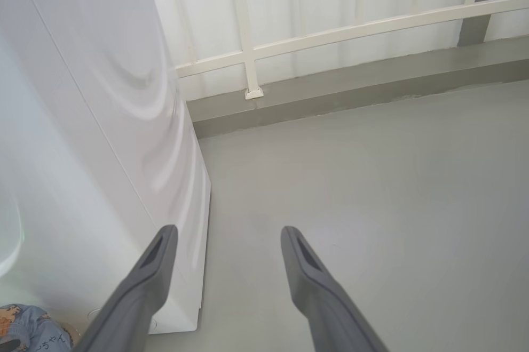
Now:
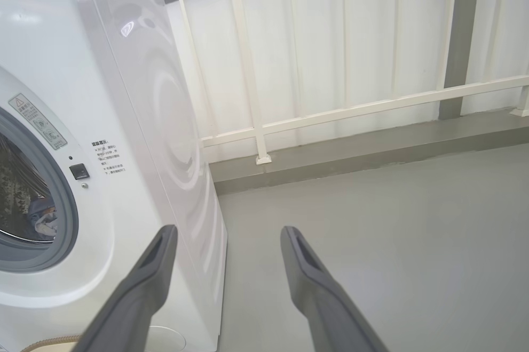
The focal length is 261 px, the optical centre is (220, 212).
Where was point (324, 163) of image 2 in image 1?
[326, 96]
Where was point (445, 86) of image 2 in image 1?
[474, 0]
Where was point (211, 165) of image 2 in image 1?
[189, 103]
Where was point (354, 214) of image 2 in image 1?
[362, 157]
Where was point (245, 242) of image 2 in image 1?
[231, 193]
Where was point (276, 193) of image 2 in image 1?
[268, 134]
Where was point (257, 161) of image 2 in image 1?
[246, 95]
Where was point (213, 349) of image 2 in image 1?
[192, 327]
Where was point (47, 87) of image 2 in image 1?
out of view
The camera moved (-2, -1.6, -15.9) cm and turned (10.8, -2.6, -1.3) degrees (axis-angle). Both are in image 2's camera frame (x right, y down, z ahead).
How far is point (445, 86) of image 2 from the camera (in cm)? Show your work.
Same point in image 1: (474, 0)
Lens distortion: too large to triangulate
Depth ≈ 109.3 cm
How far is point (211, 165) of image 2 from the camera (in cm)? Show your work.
Same point in image 1: (189, 103)
Lens distortion: small
Corrected for the turn = (189, 103) rotated by (-10.8, 2.6, 1.3) degrees = (204, 157)
Disparity in y = 157 - 165 = -8 px, too small to triangulate
Depth ≈ 139.1 cm
